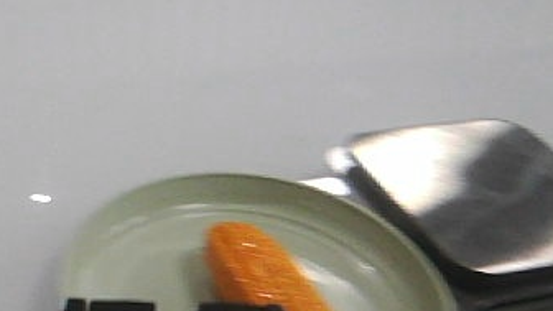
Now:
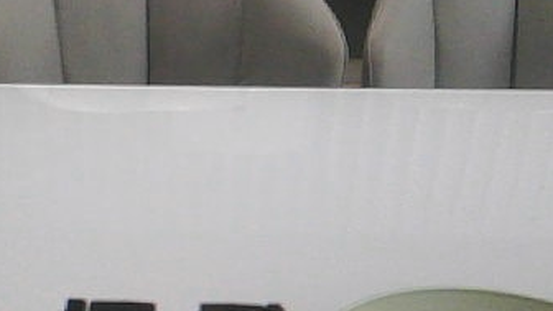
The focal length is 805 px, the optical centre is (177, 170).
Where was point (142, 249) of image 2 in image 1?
out of view
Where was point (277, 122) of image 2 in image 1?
[24, 2]
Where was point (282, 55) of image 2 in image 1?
out of view
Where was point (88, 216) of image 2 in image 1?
out of view
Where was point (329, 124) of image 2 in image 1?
[77, 0]
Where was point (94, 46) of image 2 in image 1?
out of view
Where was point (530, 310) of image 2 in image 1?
[256, 186]
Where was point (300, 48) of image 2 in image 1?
out of view
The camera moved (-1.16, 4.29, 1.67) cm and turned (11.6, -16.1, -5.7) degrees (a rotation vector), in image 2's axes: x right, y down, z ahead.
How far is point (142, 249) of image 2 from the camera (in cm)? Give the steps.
Same point in image 1: out of view, so can't triangulate
Estimated depth: about 54.0 cm
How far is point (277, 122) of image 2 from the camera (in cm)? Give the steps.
Same point in image 1: (24, 2)
Lens distortion: small
Without the rotation = (24, 2) rotated by (-11.6, 16.1, 5.7) degrees = (262, 166)
Parallax in y = 166 - 122 = 44 px
Pixels from centre = 166 - 170 = -4 px
Depth = (focal length * move down - pixels from centre * move ahead) / parallax = (805 * 4.29 - (-4) * 1.67) / 44 = (3453.45 - (-6.68)) / 44 = 3460.13 / 44 = 78.6 cm
